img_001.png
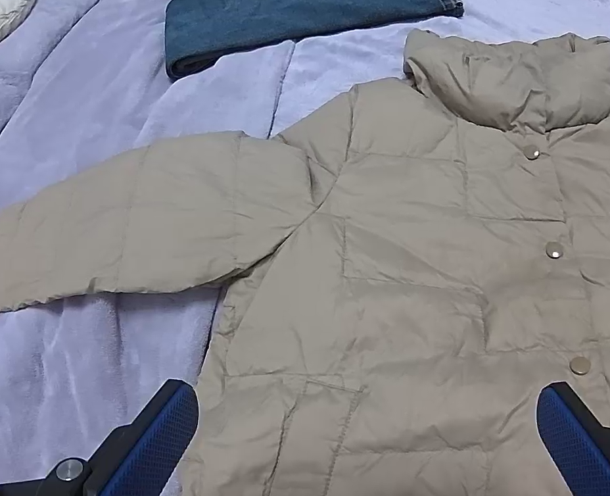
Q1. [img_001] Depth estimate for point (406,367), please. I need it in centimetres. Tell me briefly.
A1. Roughly 25.1 centimeters from the viewpoint.

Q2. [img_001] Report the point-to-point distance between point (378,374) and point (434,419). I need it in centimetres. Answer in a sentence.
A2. It's about 4.9 centimeters.

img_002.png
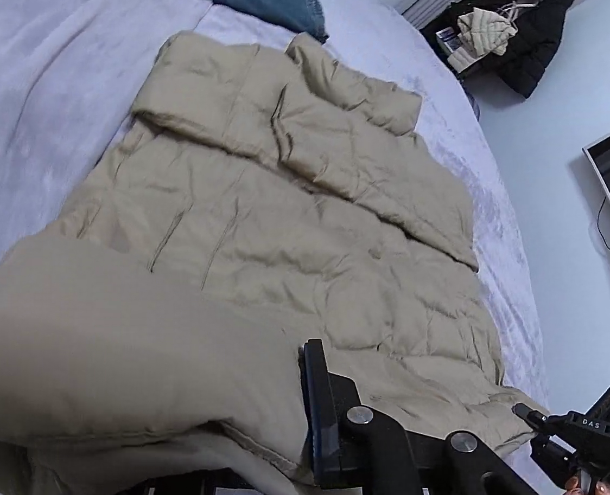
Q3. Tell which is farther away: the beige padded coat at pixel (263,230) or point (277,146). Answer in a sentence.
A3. Point (277,146) is deeper.

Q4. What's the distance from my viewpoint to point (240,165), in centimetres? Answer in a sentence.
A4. It's roughly 29.7 centimeters from the lens.

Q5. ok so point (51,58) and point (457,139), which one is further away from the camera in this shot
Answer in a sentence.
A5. Point (457,139), it's more distant.

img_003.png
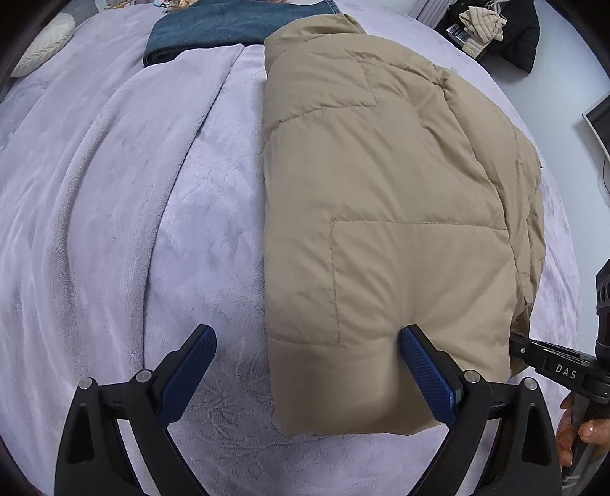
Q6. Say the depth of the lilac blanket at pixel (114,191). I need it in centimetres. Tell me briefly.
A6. Roughly 15.8 centimeters.

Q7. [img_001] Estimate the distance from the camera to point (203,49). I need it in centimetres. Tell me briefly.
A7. Maybe 49.7 centimeters.

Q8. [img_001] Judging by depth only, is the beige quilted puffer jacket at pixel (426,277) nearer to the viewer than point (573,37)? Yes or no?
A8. yes

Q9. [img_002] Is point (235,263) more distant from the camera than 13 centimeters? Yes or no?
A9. yes

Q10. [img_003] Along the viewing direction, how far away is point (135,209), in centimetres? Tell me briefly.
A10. 16.0 centimeters.

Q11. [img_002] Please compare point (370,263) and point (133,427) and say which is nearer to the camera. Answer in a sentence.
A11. It looks like point (133,427) is nearer.

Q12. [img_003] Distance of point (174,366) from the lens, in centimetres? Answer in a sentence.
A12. That's 7.4 centimeters.

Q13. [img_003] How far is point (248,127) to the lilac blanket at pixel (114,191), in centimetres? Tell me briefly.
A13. Around 15.4 centimeters, point to point.

